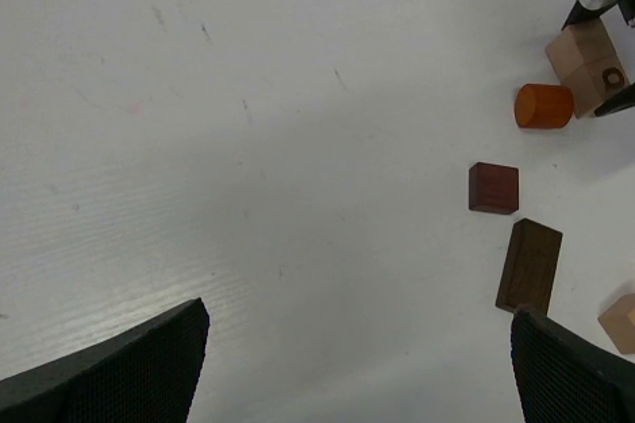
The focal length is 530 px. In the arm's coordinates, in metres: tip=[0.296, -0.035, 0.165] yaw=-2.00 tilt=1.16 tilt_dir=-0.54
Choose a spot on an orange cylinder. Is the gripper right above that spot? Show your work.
Orange cylinder: at (545, 106)
Where the gripper would land: (299, 352)
Error right in the picture ≈ 0.149 m
Error up in the picture ≈ 0.162 m
Picture right, in the arm's axes = (cos(yaw), sin(yaw)) = (cos(-2.00), sin(-2.00)) = (-0.416, -0.909)
Picture up, in the arm's axes = (-sin(yaw), cos(yaw)) = (0.909, -0.416)
Move = error right × picture right + error up × picture up = 0.149 × (-0.416, -0.909) + 0.162 × (0.909, -0.416) = (0.085, -0.203) m
Goal = tip + move = (0.296, -0.035) + (0.085, -0.203) = (0.381, -0.238) m
Distance to move = √(0.085² + (-0.203)²) = 0.220 m
Lined up (within 0.02 m)? 0.220 ≥ 0.02, so no
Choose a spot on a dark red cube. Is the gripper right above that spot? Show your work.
Dark red cube: at (493, 185)
Where the gripper would land: (299, 352)
Error right in the picture ≈ 0.116 m
Error up in the picture ≈ 0.107 m
Picture right, in the arm's axes = (cos(yaw), sin(yaw)) = (cos(-2.00), sin(-2.00)) = (-0.416, -0.909)
Picture up, in the arm's axes = (-sin(yaw), cos(yaw)) = (0.909, -0.416)
Move = error right × picture right + error up × picture up = 0.116 × (-0.416, -0.909) + 0.107 × (0.909, -0.416) = (0.049, -0.150) m
Goal = tip + move = (0.296, -0.035) + (0.049, -0.150) = (0.345, -0.185) m
Distance to move = √(0.049² + (-0.150)²) = 0.158 m
Lined up (within 0.02 m)? 0.158 ≥ 0.02, so no
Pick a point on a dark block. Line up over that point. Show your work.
Dark block: at (535, 243)
Where the gripper would land: (299, 352)
Error right in the picture ≈ 0.144 m
Error up in the picture ≈ 0.072 m
Picture right, in the arm's axes = (cos(yaw), sin(yaw)) = (cos(-2.00), sin(-2.00)) = (-0.416, -0.909)
Picture up, in the arm's axes = (-sin(yaw), cos(yaw)) = (0.909, -0.416)
Move = error right × picture right + error up × picture up = 0.144 × (-0.416, -0.909) + 0.072 × (0.909, -0.416) = (0.006, -0.161) m
Goal = tip + move = (0.296, -0.035) + (0.006, -0.161) = (0.302, -0.196) m
Distance to move = √(0.006² + (-0.161)²) = 0.161 m
Already lined up (within 0.02 m)? 0.161 ≥ 0.02, so no
